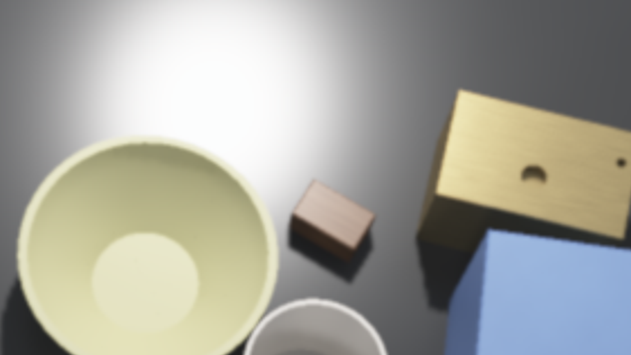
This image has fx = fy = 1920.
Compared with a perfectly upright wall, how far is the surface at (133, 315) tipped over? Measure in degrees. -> 89
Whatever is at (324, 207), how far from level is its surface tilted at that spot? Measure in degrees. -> 0
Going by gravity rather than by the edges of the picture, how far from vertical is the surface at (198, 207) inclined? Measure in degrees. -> 39
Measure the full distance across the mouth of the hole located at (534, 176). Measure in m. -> 0.013
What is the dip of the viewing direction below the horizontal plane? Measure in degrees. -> 66
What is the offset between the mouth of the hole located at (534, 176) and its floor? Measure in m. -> 0.007
